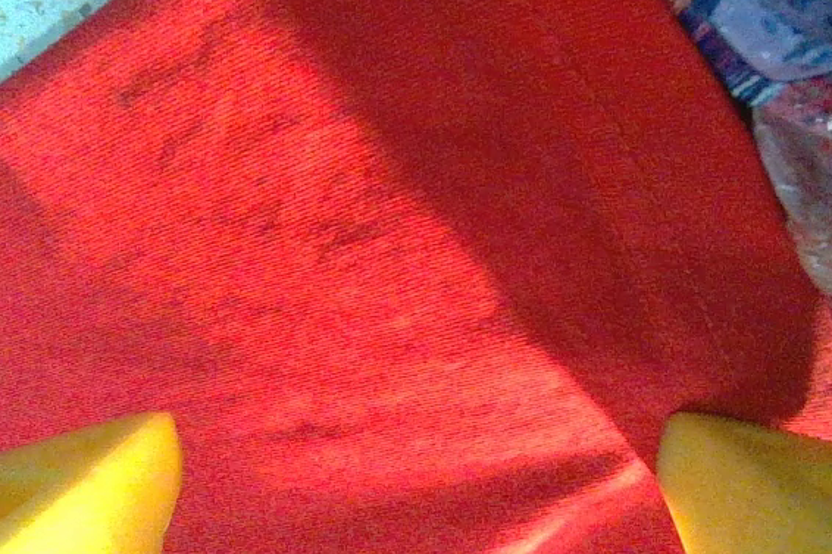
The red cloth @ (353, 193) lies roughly four centimetres from the fingertips.
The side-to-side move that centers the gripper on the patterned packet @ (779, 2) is four centimetres right.
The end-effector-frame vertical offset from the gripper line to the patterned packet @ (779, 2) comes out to seven centimetres up.
